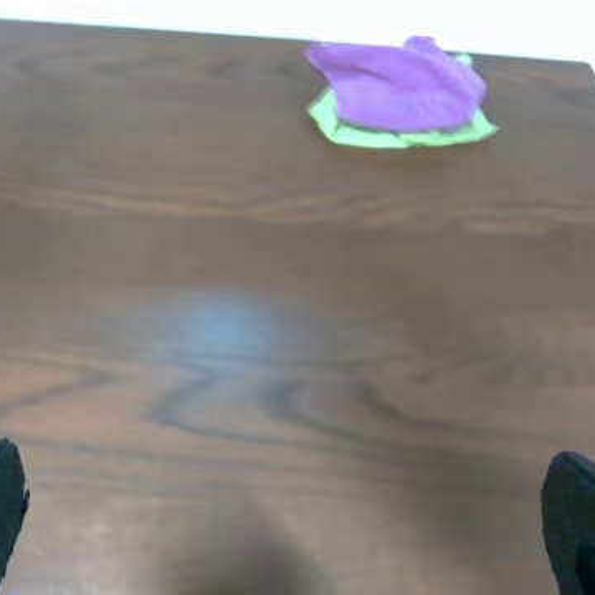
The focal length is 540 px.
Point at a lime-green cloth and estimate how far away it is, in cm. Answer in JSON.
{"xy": [344, 133], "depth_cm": 63.6}
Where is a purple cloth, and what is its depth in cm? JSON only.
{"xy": [407, 90], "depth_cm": 63.7}
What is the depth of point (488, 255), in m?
0.559
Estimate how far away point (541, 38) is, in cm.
77.0
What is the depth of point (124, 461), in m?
0.411
